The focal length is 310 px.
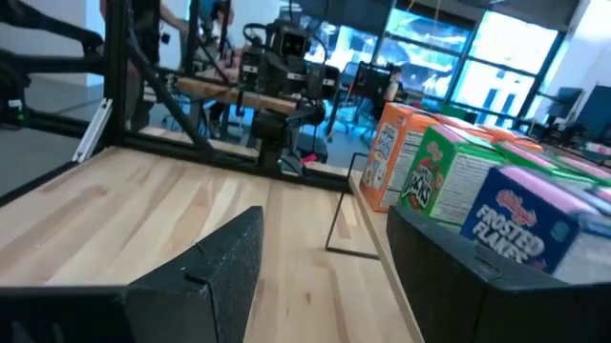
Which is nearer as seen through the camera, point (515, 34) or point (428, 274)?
point (428, 274)

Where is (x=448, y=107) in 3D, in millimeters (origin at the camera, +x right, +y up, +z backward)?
(2170, 931, -4645)

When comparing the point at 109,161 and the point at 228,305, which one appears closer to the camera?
the point at 228,305

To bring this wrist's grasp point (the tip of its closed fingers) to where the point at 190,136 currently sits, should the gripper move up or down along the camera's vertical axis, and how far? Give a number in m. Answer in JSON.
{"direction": "up", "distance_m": 0.095}

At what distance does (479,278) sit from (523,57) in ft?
18.103

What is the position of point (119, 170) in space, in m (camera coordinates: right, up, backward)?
(-0.375, -0.002, -0.627)

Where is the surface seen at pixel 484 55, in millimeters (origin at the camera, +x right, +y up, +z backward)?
(2582, 1622, -4396)

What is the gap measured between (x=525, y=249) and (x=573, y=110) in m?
4.267

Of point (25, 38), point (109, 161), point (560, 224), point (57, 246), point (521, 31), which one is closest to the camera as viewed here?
point (560, 224)

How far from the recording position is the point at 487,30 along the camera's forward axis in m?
4.334

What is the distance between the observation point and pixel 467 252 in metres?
0.072

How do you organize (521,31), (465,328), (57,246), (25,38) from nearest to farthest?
(465,328) → (57,246) → (25,38) → (521,31)

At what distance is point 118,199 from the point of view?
0.536 m

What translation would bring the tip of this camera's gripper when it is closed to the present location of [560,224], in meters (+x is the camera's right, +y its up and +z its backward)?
(0.131, -0.012, -0.060)

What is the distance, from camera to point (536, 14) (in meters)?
4.151

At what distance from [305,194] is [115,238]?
40.0 centimetres

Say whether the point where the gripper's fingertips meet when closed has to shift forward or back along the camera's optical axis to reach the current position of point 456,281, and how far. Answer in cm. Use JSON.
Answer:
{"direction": "back", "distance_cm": 4.2}

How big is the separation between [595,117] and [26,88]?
4.418 m

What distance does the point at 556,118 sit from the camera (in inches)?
135.23

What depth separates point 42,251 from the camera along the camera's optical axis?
1.283ft

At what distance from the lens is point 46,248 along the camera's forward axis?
0.398 metres

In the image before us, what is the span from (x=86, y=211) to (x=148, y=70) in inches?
13.64

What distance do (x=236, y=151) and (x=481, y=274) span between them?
84.1 cm

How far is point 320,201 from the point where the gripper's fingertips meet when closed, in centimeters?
61.5

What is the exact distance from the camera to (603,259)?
169 mm

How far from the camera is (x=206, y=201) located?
0.599 m

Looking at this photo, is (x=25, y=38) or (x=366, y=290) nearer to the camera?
(x=366, y=290)
